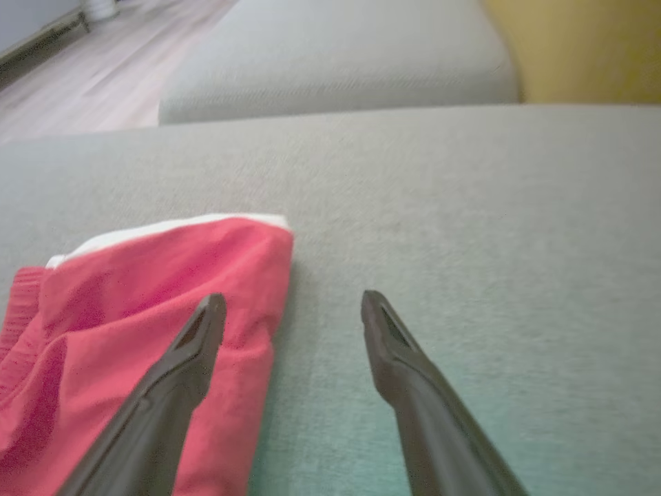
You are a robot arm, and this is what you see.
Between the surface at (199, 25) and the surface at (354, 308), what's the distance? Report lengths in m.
About 2.540m

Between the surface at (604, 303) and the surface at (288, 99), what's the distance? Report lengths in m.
About 0.452m

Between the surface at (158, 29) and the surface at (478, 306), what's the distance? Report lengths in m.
About 2.752m

